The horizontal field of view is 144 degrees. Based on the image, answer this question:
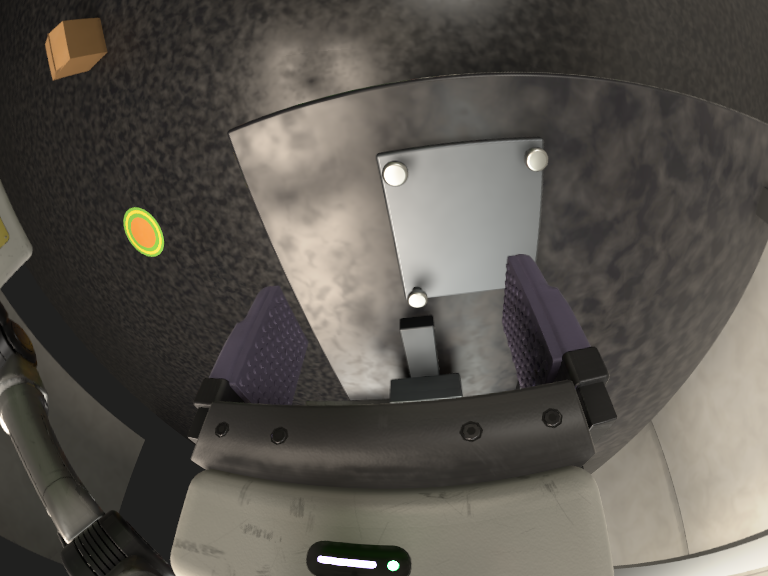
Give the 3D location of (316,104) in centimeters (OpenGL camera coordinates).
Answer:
(-6.8, 18.5, -26.5)

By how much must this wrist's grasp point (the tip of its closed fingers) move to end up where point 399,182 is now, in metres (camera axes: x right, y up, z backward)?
(0.010, 0.110, -0.153)

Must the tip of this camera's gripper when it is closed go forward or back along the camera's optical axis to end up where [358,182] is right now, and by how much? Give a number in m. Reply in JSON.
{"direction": "forward", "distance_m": 0.189}

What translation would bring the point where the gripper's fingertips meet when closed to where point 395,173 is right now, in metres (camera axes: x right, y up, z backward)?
(0.006, 0.117, -0.147)

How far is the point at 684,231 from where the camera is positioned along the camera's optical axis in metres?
0.311

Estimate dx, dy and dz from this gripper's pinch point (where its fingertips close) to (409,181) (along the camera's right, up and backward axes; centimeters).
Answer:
(2.2, 11.8, -17.4)

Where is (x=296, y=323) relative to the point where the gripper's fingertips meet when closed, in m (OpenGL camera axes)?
(-0.046, -0.009, -0.006)

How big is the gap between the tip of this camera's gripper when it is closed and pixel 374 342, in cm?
36.6

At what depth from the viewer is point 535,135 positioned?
0.270 metres

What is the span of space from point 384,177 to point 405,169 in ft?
0.071

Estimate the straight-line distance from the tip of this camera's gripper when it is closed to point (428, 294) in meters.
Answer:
0.276

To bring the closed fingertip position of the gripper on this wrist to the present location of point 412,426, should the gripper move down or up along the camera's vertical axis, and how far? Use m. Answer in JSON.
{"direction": "down", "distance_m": 0.022}

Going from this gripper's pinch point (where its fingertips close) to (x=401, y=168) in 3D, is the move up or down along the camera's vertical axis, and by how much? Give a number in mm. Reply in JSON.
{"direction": "up", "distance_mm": 121}

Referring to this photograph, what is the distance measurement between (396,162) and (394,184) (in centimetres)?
2.2

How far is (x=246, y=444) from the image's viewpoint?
0.062 m

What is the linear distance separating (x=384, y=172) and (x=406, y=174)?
0.021m

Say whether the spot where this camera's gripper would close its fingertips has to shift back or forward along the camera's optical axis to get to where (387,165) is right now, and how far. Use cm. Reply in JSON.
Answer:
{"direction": "forward", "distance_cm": 14.4}

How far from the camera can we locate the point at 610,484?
2.410 m

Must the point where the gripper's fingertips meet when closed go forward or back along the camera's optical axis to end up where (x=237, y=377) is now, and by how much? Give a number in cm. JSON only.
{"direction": "back", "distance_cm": 4.2}

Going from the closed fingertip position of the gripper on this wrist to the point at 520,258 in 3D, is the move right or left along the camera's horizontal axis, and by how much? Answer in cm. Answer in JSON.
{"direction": "right", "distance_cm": 4.7}
